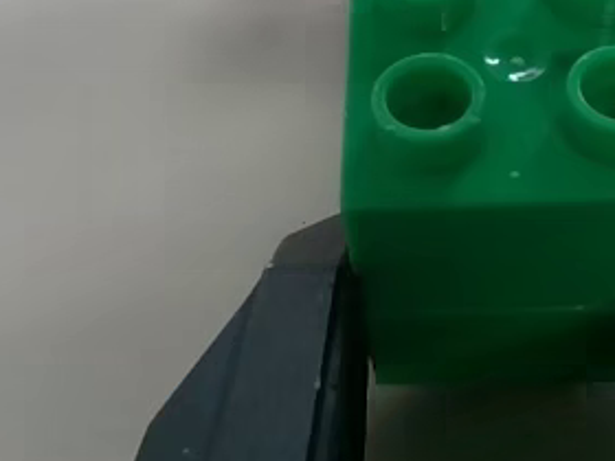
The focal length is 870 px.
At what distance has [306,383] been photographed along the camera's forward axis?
0.068 metres

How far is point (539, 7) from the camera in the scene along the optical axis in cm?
8.4

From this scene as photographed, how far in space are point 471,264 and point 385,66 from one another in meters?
0.021

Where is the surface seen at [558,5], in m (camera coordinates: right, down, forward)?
(0.025, -0.022, 0.083)

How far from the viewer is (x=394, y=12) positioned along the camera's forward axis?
8.6cm

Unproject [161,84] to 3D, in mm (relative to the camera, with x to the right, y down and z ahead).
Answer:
(-22, -23, 139)

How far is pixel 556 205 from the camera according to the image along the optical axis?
2.80 inches

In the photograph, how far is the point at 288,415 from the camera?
2.59 inches

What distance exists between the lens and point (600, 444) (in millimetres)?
82

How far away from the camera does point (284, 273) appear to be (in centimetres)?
8.0

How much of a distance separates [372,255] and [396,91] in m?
0.015

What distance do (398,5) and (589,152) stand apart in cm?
2.5

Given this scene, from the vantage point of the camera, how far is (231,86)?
0.137 meters

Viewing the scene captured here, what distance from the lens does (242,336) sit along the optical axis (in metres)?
0.074

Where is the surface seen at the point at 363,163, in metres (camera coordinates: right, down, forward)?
(0.005, -0.006, 0.077)

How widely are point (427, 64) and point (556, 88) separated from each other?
0.012m

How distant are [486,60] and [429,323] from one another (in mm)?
27
